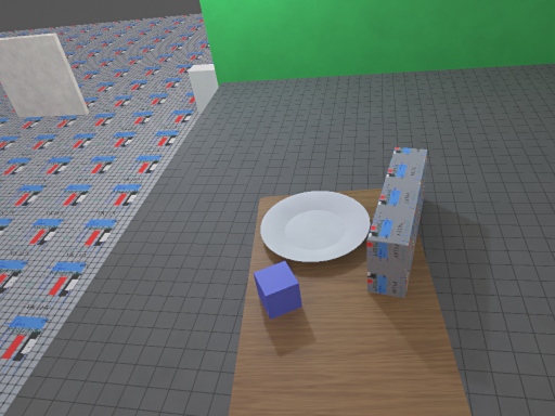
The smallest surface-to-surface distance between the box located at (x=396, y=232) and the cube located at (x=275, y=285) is 9 cm.
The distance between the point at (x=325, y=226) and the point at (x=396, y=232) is 17 cm.
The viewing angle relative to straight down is 53 degrees.
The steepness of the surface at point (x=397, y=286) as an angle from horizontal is 90 degrees.
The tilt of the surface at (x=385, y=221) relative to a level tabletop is 0 degrees.
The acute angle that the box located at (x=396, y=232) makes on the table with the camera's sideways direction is 70 degrees.
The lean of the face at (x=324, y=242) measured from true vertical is 88 degrees.
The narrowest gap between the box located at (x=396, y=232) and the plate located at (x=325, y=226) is 2 cm.
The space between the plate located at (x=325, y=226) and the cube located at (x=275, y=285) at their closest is 3 cm.
